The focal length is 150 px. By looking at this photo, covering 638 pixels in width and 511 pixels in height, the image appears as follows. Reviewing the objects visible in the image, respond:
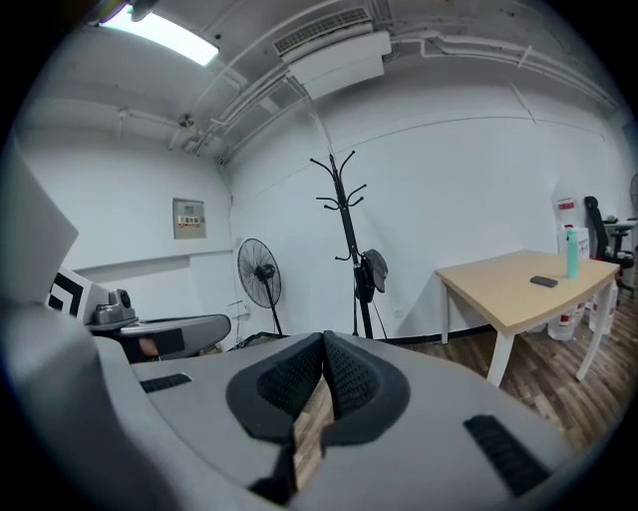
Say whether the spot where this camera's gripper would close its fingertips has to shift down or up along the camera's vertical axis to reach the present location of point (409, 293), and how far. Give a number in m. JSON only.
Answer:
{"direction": "down", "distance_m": 0.299}

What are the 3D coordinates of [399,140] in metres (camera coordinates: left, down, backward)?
(-0.806, -1.219, -1.220)

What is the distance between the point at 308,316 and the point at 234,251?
1608mm

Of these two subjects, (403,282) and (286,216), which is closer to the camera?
(403,282)

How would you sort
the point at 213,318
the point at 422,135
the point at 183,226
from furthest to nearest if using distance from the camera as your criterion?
the point at 183,226
the point at 422,135
the point at 213,318

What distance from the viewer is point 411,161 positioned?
1212 millimetres

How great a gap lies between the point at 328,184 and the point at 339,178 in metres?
0.73

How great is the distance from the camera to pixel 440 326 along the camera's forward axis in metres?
1.25

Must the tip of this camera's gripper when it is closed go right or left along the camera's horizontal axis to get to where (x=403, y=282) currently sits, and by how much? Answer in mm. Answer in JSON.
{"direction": "right", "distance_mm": 823}

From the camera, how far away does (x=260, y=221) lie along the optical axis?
6.779ft

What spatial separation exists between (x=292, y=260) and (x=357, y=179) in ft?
4.03

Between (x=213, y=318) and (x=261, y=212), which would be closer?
(x=213, y=318)

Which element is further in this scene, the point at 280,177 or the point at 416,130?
the point at 280,177

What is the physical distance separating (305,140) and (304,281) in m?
1.82

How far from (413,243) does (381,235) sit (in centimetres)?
31.8

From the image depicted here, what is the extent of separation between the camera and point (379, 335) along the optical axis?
152.9cm

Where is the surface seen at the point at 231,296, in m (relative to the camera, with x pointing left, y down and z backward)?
(1.410, 0.606, -2.160)

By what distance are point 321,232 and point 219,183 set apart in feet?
6.74

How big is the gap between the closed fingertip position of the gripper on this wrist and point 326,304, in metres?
1.76

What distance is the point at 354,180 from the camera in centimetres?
147.6

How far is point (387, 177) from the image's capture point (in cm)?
133.5

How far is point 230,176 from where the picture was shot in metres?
2.29

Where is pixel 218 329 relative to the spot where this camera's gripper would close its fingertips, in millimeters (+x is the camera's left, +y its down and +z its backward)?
(104, 25, -32)

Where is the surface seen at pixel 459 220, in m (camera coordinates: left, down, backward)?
(-1.284, -0.359, -1.095)

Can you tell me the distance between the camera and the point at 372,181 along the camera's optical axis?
1403mm

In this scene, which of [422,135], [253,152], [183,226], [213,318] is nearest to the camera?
[213,318]

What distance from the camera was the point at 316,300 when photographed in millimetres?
1838
